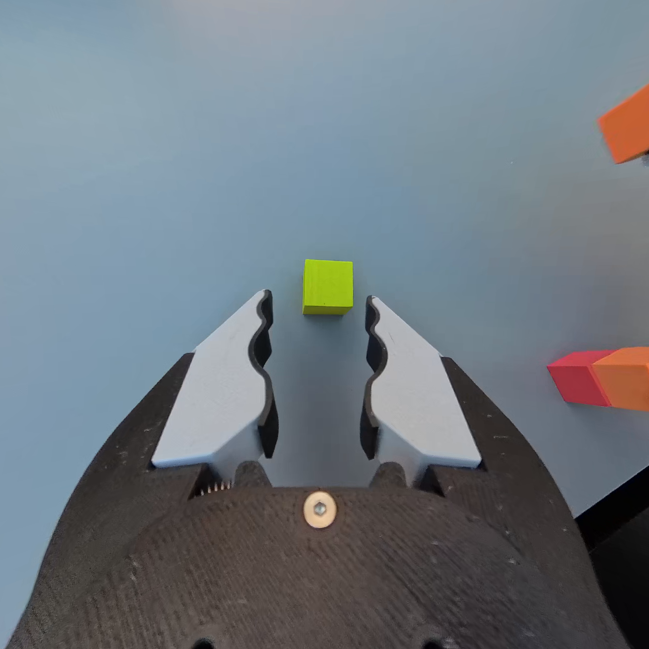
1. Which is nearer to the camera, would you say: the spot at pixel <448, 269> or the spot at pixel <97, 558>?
The spot at pixel <97, 558>
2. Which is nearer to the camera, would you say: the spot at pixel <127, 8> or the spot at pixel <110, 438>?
The spot at pixel <110, 438>
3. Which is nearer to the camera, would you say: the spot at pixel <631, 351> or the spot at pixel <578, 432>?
The spot at pixel <631, 351>
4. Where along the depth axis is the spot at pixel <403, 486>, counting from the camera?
Around 5.7 centimeters
